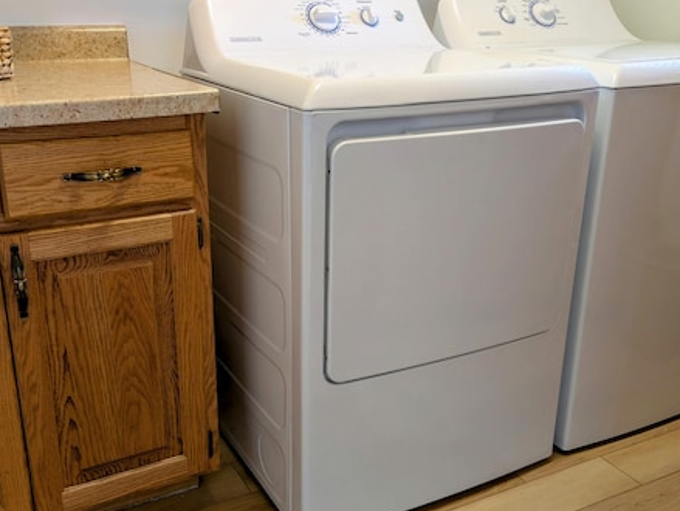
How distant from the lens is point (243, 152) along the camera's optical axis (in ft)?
4.84

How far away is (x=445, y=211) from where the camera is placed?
1.39 metres

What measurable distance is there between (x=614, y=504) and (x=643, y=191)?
716mm

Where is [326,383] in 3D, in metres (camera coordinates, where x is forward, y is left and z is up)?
(1.39, 0.03, -0.25)

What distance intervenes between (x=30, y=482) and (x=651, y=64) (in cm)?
154

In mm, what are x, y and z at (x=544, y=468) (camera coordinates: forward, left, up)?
(1789, -502, -525)

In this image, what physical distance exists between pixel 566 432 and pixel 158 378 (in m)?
1.02

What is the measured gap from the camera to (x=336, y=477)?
1.47 metres

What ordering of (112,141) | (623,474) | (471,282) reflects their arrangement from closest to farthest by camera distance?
(112,141) → (471,282) → (623,474)

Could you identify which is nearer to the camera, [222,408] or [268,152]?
[268,152]

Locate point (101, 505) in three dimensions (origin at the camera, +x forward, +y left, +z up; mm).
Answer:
(1508, 509, -534)

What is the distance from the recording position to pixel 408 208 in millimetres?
1344

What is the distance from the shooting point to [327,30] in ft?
5.83

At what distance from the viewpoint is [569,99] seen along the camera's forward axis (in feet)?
4.89

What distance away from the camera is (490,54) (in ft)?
5.74

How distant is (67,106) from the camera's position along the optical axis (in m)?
1.15

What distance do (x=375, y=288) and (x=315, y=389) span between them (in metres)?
0.23

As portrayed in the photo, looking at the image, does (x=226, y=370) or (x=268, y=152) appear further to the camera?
(x=226, y=370)

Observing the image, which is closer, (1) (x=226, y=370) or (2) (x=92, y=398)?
(2) (x=92, y=398)

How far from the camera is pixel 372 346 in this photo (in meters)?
1.41

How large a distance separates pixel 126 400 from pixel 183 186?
436mm

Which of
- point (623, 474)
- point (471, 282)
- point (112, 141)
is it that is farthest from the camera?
point (623, 474)

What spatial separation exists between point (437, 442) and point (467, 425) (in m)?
0.08
